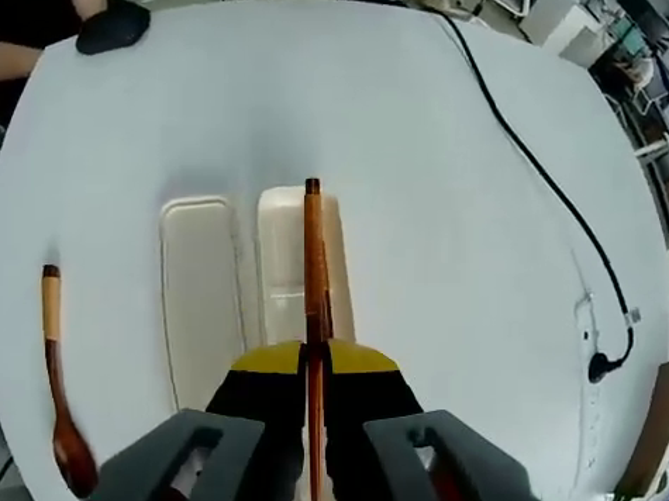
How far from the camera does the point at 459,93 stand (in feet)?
0.931

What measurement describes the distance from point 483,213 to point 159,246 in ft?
0.859

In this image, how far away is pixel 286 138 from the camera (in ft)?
0.716

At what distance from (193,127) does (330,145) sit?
0.367ft

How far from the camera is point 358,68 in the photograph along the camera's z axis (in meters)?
0.258

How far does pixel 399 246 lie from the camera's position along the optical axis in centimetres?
21.5

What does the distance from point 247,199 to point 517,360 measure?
0.261 metres

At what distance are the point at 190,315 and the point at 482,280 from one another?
0.717 ft

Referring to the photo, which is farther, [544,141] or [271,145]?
[544,141]

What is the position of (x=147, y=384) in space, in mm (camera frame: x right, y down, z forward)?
(-117, 93, 152)

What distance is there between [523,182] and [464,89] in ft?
0.417

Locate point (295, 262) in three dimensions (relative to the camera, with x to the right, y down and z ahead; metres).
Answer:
(-0.025, 0.008, 0.190)

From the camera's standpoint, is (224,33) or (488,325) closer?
(488,325)

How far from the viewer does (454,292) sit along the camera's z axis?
21.6cm

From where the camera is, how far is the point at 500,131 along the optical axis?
0.927 ft

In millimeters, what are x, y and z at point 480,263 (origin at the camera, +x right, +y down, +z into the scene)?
(122, 14, 229)

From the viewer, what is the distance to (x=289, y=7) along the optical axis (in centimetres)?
26.9

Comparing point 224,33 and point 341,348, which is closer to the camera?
point 341,348

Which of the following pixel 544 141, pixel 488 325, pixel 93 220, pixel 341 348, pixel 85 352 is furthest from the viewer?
pixel 544 141

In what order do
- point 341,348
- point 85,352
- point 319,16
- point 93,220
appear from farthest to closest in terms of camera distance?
1. point 319,16
2. point 93,220
3. point 85,352
4. point 341,348

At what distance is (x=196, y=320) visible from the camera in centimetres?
17.0

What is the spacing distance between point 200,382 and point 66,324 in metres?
0.110

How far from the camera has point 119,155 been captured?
7.18 inches
